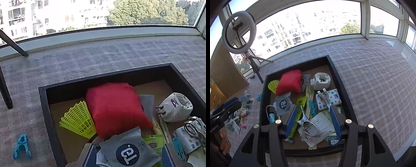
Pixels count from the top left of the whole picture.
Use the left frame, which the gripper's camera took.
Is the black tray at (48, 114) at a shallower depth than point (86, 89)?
yes
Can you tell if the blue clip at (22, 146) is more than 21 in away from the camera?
no
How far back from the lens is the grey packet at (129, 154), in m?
The grey packet at (129, 154) sits 0.254 m from the camera.
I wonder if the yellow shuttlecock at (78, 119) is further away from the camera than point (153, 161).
yes
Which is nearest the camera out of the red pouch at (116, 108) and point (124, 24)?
Comparing how far the red pouch at (116, 108) and point (124, 24) are from the camera, the nearer is the red pouch at (116, 108).
